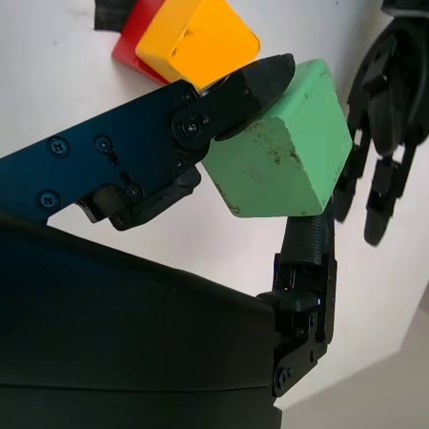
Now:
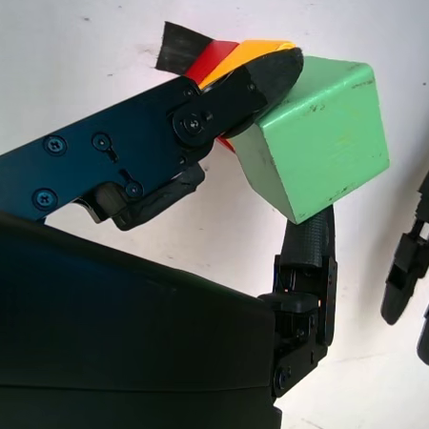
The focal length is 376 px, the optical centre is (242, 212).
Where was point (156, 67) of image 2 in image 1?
[95, 28]
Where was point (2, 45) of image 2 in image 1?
out of view
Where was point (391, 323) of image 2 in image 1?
[341, 221]
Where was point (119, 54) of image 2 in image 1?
[58, 21]
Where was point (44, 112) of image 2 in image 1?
[1, 88]
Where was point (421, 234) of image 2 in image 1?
[355, 141]
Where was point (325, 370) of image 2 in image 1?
hidden
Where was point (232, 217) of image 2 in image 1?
hidden
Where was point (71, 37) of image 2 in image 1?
[9, 11]
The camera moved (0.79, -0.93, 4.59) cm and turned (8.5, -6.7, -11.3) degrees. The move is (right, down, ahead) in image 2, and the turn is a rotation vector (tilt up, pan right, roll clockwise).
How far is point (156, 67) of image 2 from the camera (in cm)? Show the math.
Match in image 1: (95, 28)
Lens distortion: small
Without the rotation = (95, 28) rotated by (-8.5, 6.7, 11.3) degrees = (180, 79)
Disparity in x = 180 - 156 = 24 px
Pixels from centre = 180 - 242 = -62 px
Depth = (focal length * move right - pixels from centre * move ahead) / disparity = (376 * 0.79 - (-62) * 4.59) / 24 = (297.04 - (-284.58)) / 24 = 581.62 / 24 = 24.2 cm
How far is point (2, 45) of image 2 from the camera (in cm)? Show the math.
Match in image 1: out of view, so can't triangulate
Estimated depth ~ 21.0 cm
